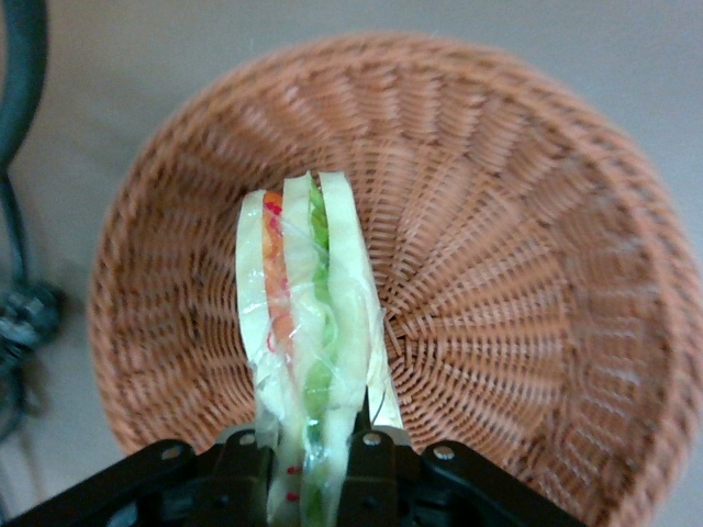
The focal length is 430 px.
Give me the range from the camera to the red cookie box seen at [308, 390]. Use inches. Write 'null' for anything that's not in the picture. null
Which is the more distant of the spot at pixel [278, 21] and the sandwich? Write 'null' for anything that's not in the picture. The spot at pixel [278, 21]
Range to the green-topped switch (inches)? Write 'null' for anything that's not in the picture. null
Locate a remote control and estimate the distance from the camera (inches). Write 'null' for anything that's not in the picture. null
